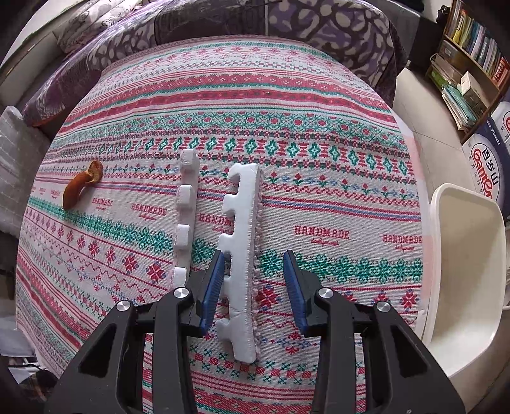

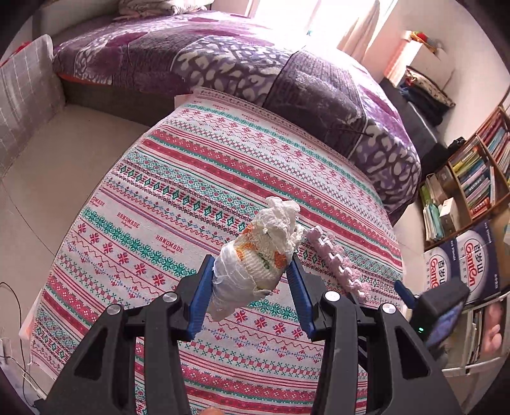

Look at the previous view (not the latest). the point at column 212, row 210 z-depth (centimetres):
15
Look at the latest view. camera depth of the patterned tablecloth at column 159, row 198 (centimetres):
26
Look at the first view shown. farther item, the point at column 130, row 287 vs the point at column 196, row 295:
point at column 130, row 287
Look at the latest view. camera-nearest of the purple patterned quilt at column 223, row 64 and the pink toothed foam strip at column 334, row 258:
pink toothed foam strip
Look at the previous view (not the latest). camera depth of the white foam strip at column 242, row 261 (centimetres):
12
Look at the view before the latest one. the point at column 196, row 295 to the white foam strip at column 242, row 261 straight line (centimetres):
4
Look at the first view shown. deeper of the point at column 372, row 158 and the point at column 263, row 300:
point at column 372, row 158
